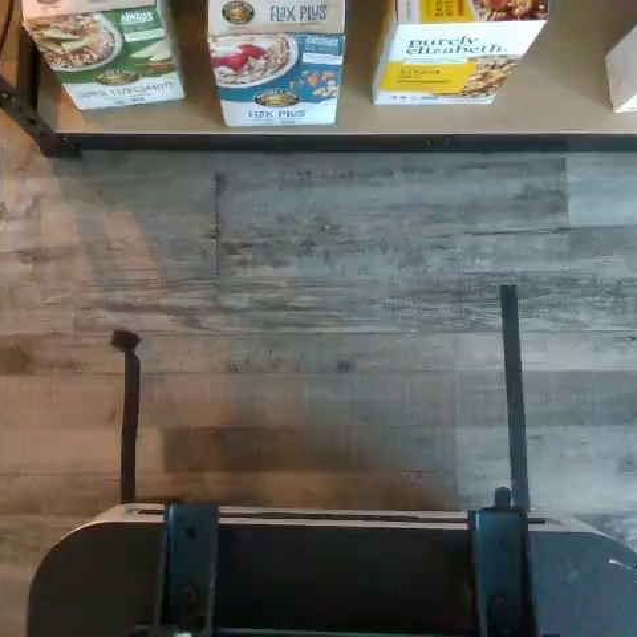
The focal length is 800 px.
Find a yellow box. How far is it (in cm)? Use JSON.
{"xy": [457, 47], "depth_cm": 75.8}
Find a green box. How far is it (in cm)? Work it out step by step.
Pixel: (108, 52)
Edges: (42, 56), (174, 42)
Size in pixels = √((174 − 42)² + (56 − 42)²) = 133 px
Physical size ≈ 13.1 cm
Distance = focal length × physical size / size in pixels = 800 × 13.1 / 133 = 78.8 cm
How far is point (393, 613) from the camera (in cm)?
64.1
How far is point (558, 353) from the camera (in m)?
0.952
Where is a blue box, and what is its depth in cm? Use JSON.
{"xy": [279, 60], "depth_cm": 76.7}
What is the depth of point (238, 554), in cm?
65.3
